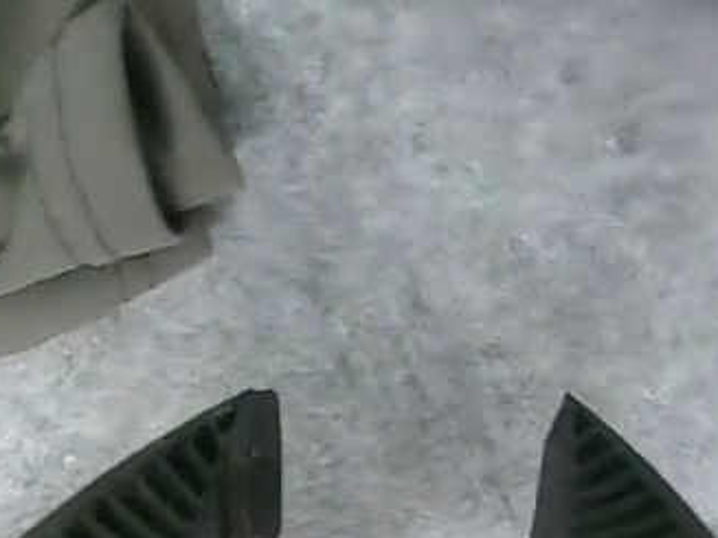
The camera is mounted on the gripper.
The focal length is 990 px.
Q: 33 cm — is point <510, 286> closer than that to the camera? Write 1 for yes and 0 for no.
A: 1
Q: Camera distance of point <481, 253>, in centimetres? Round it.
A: Point <481, 253> sits about 20 cm away.
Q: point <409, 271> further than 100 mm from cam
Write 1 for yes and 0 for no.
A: 1
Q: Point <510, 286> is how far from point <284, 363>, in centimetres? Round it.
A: roughly 5 cm
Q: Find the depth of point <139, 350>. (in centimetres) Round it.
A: Close to 21 cm.
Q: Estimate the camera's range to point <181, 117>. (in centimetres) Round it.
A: Approximately 19 cm.
